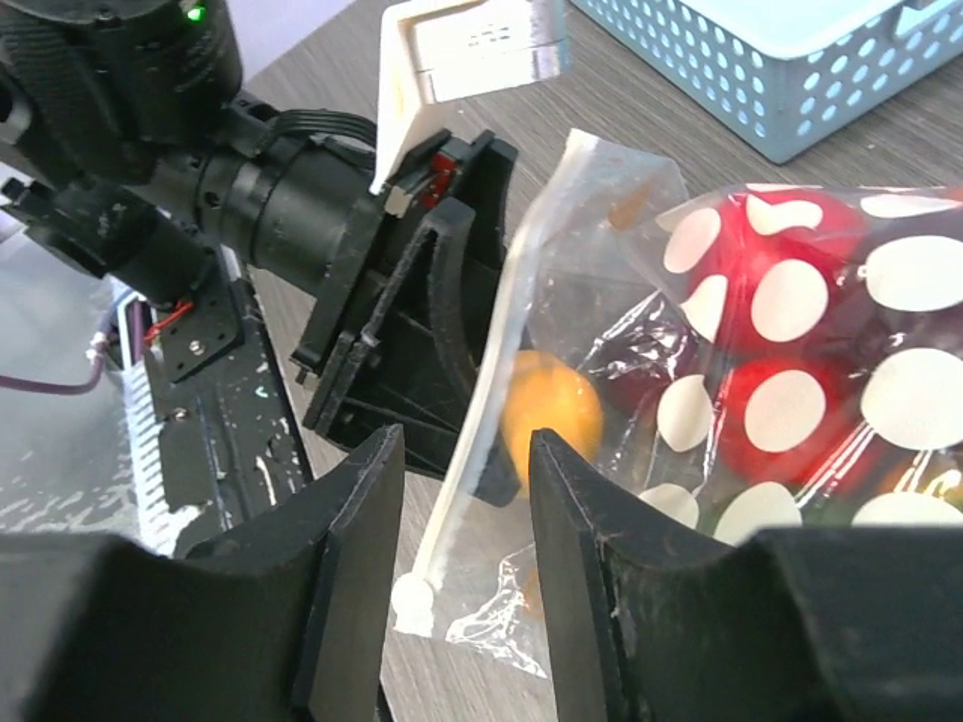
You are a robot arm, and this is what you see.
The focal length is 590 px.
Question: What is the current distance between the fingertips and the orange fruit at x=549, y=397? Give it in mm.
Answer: 85 mm

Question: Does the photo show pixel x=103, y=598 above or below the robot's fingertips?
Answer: below

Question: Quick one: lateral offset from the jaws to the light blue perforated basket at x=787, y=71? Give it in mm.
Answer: right by 150 mm

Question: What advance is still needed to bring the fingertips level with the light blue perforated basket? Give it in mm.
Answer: 201 mm

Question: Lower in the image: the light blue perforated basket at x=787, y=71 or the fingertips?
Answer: the fingertips

